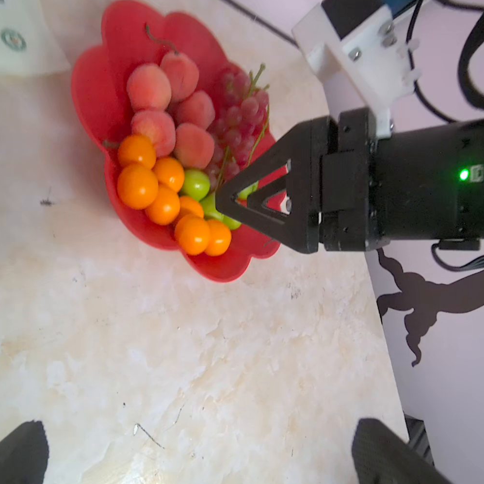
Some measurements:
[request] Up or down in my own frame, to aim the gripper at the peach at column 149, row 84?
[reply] Up.
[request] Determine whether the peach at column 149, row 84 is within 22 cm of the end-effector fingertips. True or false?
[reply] False.
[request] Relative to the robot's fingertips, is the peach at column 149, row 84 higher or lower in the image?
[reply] Higher.
